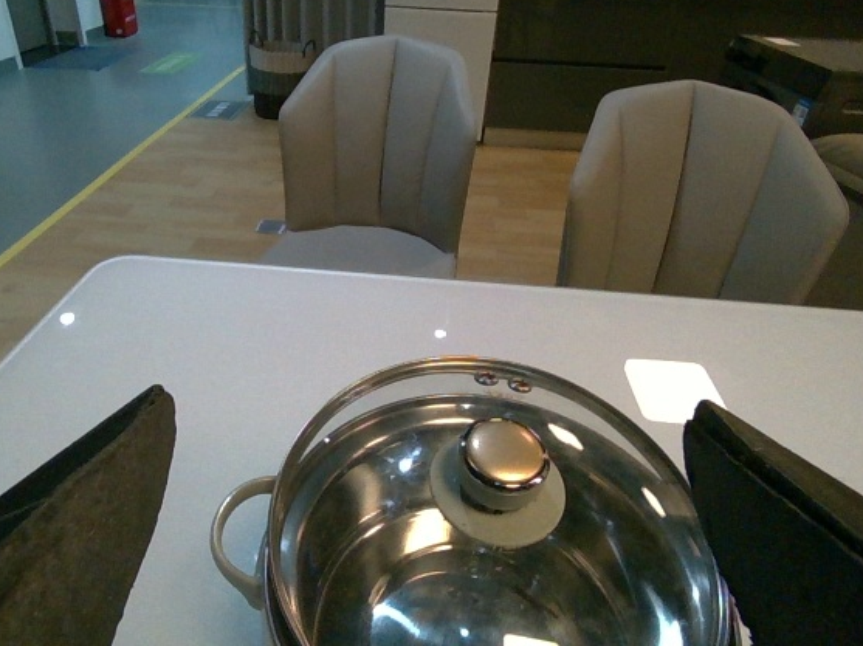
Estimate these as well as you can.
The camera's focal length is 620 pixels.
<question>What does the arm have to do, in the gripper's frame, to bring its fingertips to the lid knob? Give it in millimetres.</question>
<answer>Right 57 millimetres / down 157 millimetres / forward 140 millimetres</answer>
